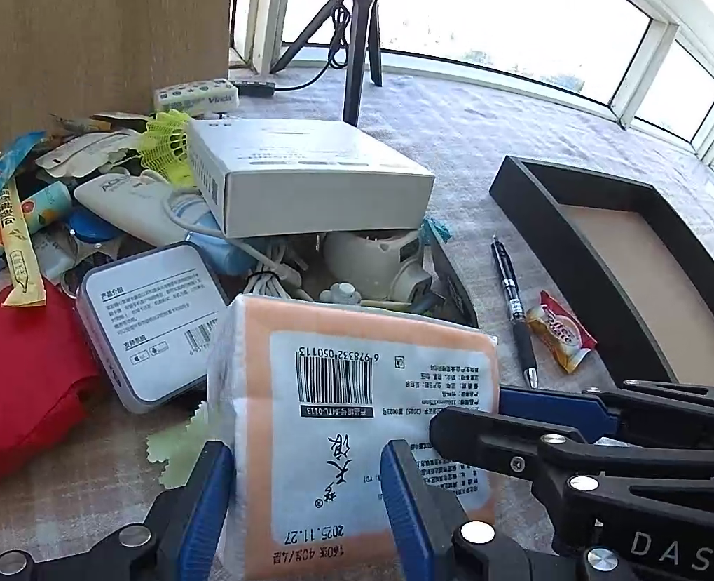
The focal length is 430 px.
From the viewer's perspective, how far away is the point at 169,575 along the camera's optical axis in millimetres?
60

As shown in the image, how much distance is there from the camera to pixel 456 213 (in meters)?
0.380

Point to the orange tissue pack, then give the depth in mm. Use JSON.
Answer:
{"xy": [366, 396], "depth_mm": 132}

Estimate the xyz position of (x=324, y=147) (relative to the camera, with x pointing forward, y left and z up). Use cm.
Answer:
(24.4, 1.8, 8.5)

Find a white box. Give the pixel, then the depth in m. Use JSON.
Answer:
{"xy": [310, 179], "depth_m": 0.207}

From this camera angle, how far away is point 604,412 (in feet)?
0.458

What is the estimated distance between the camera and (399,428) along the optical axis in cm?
13.6

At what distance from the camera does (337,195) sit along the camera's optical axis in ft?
0.721

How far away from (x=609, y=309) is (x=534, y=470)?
251 millimetres

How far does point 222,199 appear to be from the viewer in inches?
7.68

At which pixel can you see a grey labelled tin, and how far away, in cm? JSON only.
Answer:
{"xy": [155, 319], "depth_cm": 18.0}

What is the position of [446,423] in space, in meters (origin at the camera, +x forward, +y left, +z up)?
(0.139, -0.031, -0.044)

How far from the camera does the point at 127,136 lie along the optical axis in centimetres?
29.7

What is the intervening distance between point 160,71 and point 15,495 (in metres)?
0.378

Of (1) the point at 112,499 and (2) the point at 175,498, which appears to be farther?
(1) the point at 112,499

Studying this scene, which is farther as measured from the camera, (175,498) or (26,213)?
(26,213)

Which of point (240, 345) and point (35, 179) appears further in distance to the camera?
point (35, 179)

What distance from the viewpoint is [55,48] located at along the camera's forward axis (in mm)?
280

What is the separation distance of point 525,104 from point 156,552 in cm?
82.1

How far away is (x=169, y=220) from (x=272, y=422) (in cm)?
15.5
